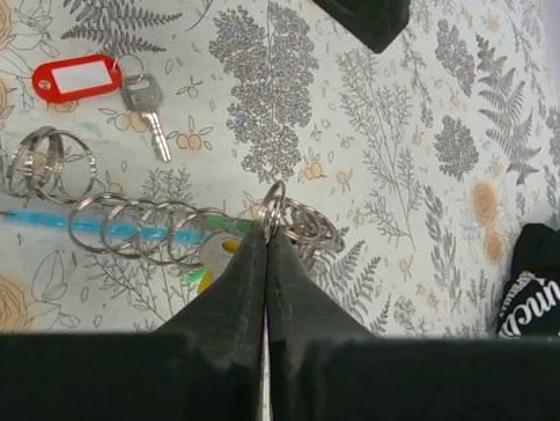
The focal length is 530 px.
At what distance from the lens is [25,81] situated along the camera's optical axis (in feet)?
0.864

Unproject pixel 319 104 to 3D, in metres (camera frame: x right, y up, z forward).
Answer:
(0.029, 0.077, 0.381)

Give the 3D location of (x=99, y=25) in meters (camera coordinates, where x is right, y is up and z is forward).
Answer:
(-0.101, 0.104, 0.289)

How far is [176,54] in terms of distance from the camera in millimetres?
316

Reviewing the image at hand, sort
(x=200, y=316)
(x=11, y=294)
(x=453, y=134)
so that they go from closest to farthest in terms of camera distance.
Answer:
(x=200, y=316) < (x=11, y=294) < (x=453, y=134)

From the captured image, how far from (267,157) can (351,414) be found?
1.050 ft

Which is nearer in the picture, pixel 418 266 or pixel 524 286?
pixel 418 266

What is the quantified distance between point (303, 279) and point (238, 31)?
0.901 feet

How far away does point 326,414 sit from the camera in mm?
34

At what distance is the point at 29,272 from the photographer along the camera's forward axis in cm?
25.7

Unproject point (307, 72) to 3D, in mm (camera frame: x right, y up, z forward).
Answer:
(20, 99, 377)

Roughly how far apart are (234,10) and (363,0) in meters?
0.239

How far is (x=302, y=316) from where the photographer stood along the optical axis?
0.290ft

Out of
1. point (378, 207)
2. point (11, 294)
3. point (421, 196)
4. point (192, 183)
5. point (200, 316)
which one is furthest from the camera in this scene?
point (421, 196)

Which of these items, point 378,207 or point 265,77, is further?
point 378,207

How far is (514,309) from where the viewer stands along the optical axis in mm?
452

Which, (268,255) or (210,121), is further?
(210,121)

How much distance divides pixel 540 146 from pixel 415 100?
0.199m

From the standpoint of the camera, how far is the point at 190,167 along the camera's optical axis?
0.314 m

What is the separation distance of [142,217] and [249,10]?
0.162 meters

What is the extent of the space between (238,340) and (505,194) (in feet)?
1.598

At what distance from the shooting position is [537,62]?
0.579 m

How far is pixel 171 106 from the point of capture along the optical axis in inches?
12.24
